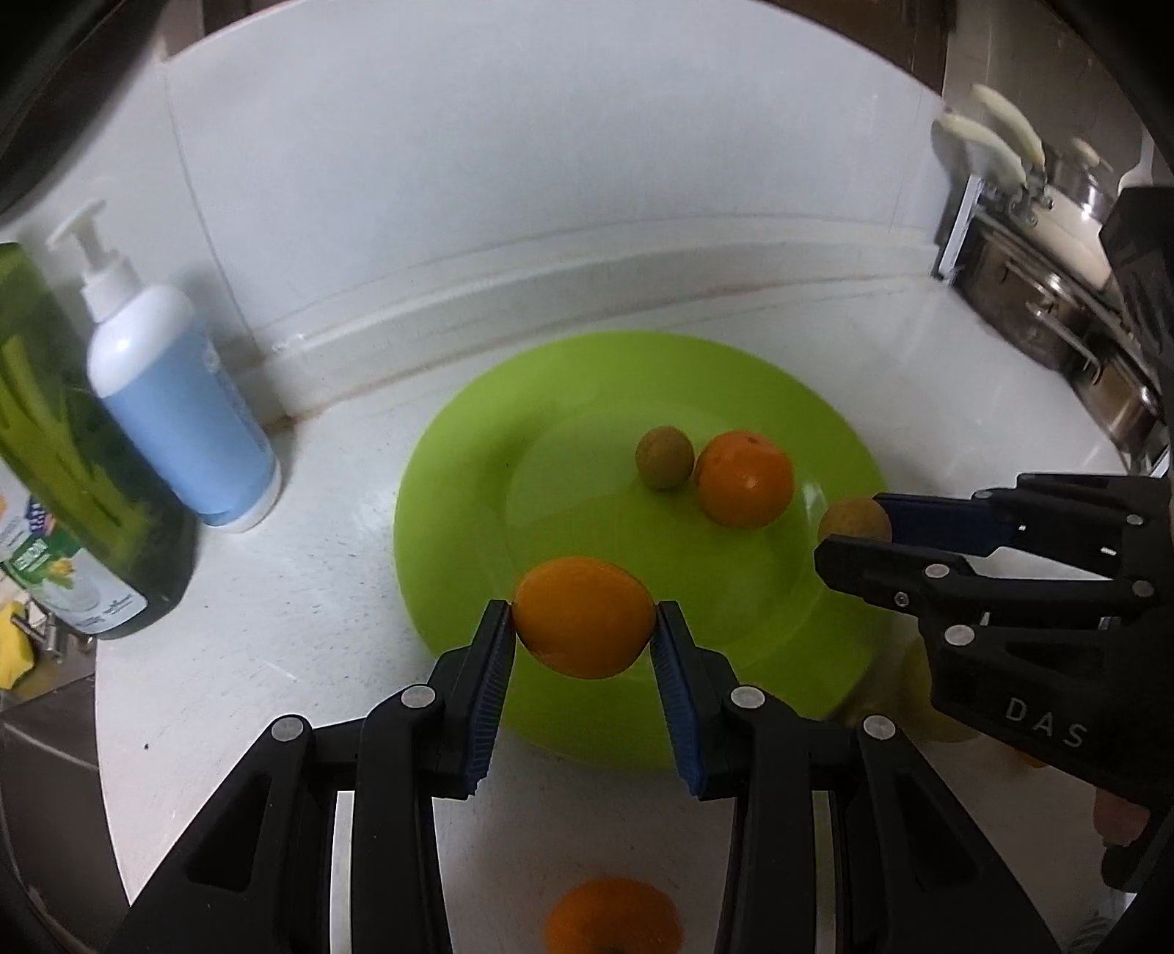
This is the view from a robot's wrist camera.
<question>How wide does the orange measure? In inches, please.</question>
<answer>1.4 inches.</answer>
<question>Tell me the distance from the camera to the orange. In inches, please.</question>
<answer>4.0 inches.</answer>
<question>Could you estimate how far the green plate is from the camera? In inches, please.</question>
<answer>7.0 inches.</answer>
